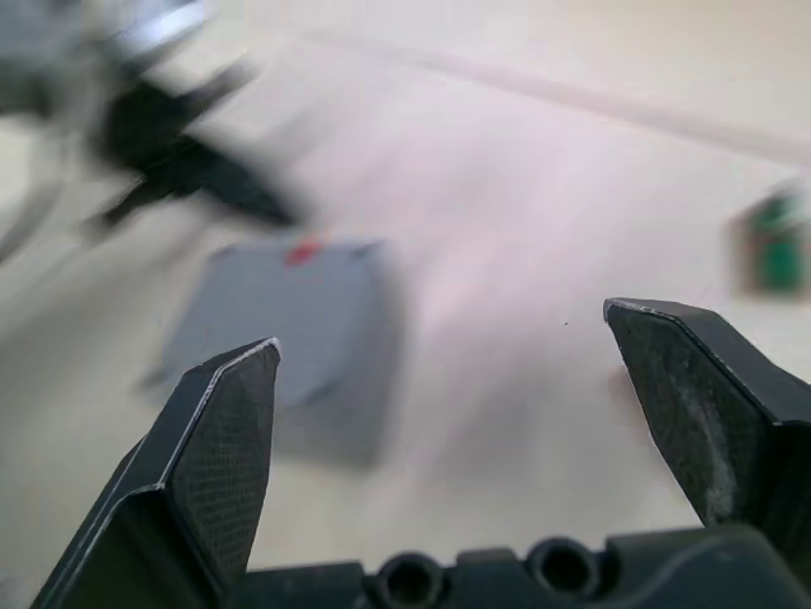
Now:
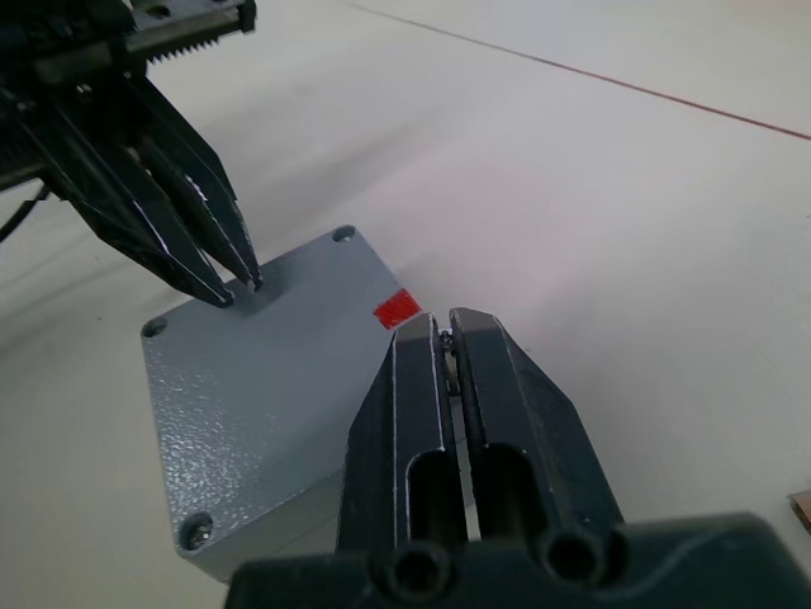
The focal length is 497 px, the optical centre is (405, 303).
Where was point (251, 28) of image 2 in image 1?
moved
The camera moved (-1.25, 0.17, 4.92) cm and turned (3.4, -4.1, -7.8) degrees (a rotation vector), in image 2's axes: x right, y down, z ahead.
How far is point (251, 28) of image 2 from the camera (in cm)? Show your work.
Same point in image 1: it moved, so can't triangulate
Depth ≈ 16.2 cm
